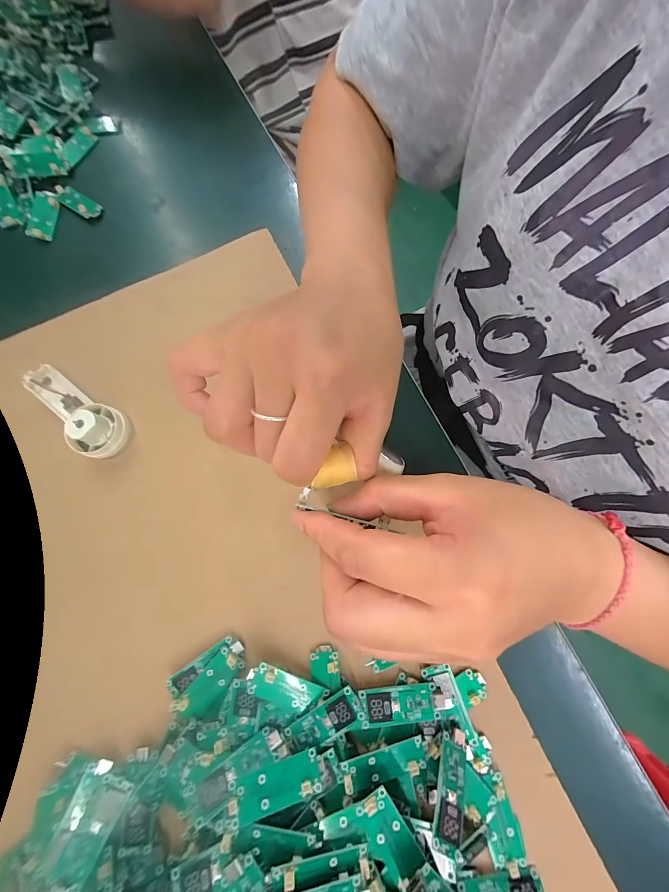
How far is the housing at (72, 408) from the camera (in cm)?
25.1
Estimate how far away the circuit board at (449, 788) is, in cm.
18.6
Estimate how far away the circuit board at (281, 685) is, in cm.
20.5
